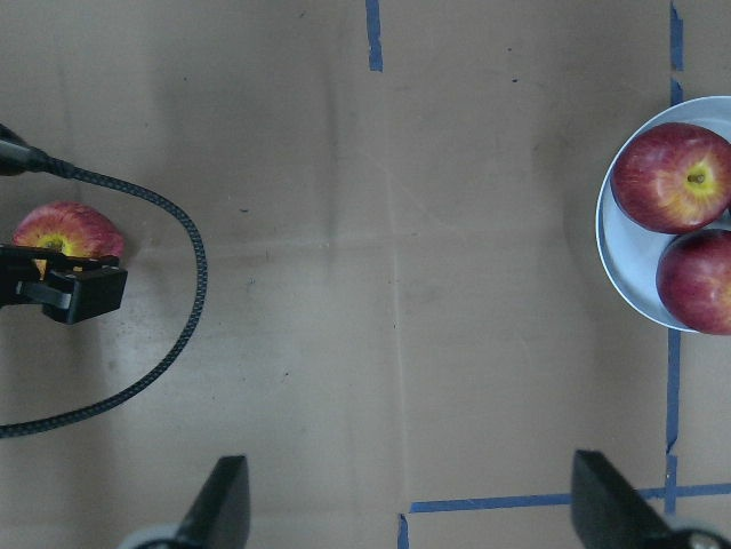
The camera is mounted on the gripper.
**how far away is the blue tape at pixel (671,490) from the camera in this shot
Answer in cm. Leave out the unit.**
46.2

